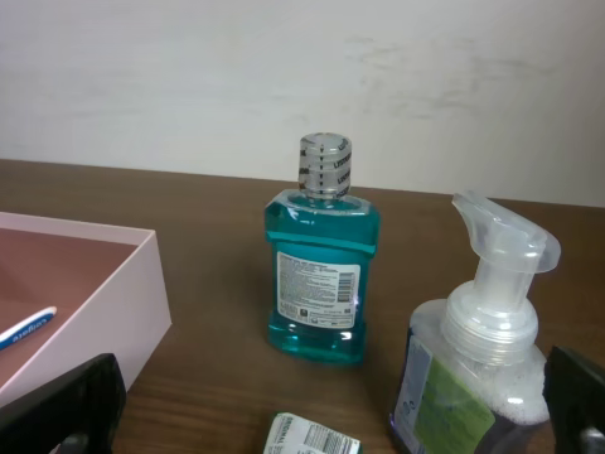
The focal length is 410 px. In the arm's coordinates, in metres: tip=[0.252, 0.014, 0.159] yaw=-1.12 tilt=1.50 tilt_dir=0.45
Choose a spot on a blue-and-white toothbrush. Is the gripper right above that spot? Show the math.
Blue-and-white toothbrush: pixel (29, 325)
Spot straight below the gripper: below the picture
Gap right in the picture ≈ -0.229 m
Gap up in the picture ≈ 0.181 m
Picture right, in the arm's axes = (cos(yaw), sin(yaw)) = (cos(-1.12), sin(-1.12)) = (0.436, -0.900)
Picture up, in the arm's axes = (-sin(yaw), cos(yaw)) = (0.900, 0.436)
Move = gap right * picture right + gap up * picture up = -0.229 * (0.436, -0.900) + 0.181 * (0.900, 0.436) = (0.063, 0.285) m
Goal = tip + move = (0.252, 0.014) + (0.063, 0.285) = (0.315, 0.299) m
Distance to move = sqrt(0.063^2 + 0.285^2) = 0.292 m
Lined up (within 0.02 m)? 0.292 >= 0.02, so no
